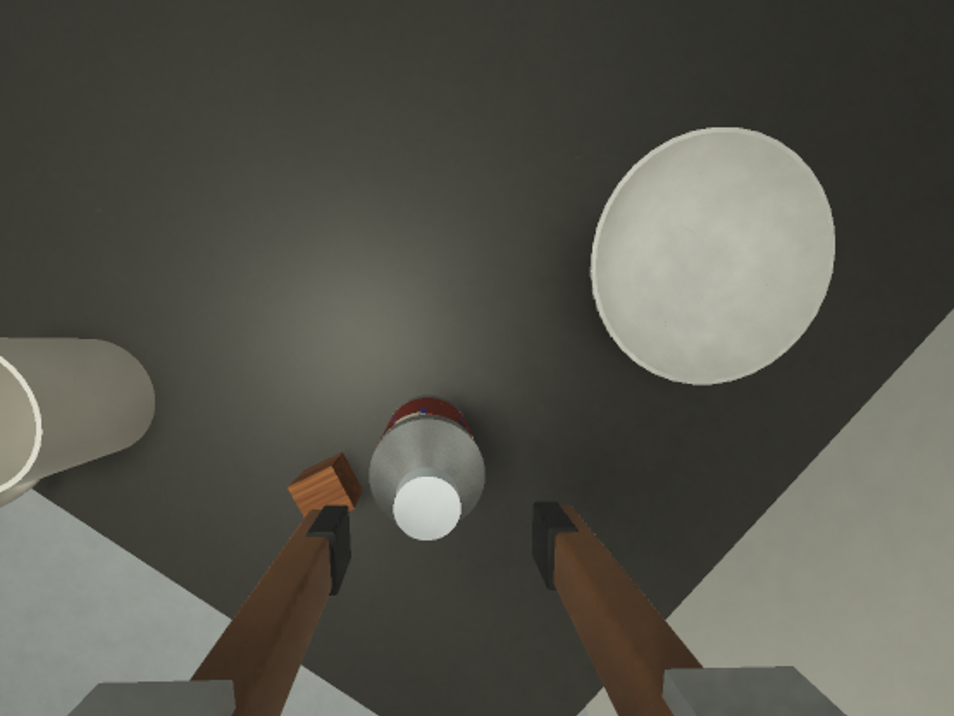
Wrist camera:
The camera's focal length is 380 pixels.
Operator: The bowl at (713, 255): how do the jaws need to move on all three axes to get there?
Robot: Right: 8.3 in, then up: 5.4 in, then forward: 6.2 in
Operator: On which side, left or right, of the fingers is the cube?
Robot: Left
Operator: Looking at the image, how far left or right of the fingertips is the bottle?
Robot: Left: 0.2 in
Operator: How far left or right of the fingertips is pixel (214, 246)?
Robot: Left: 6.5 in
Operator: What's the left-right separation from the fingertips to pixel (622, 30)?
Robot: Right: 5.2 in
